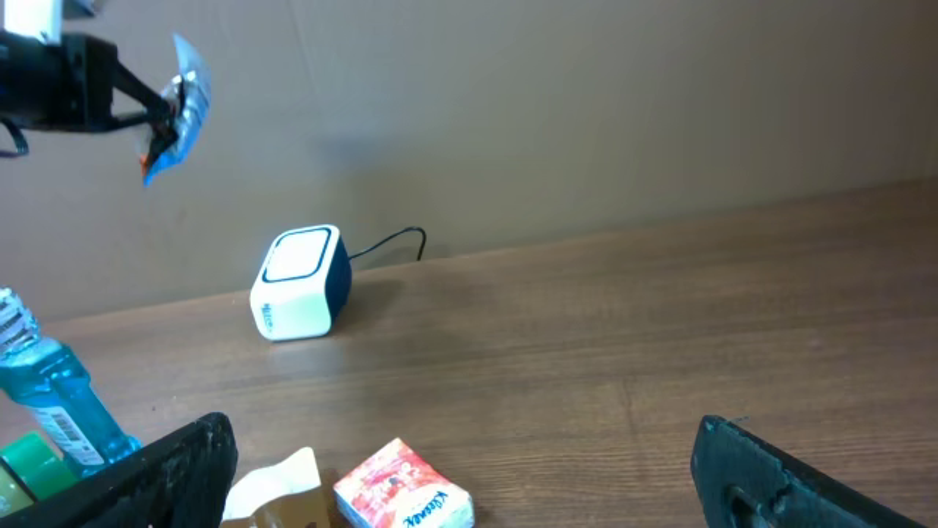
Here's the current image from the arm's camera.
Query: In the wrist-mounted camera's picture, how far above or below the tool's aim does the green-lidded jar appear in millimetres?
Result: Down 198 mm
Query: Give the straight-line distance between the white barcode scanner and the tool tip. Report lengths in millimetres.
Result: 443 mm
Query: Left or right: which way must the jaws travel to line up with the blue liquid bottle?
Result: Left
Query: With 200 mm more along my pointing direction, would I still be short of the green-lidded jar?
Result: Nope
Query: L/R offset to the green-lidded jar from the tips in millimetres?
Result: Left 297 mm
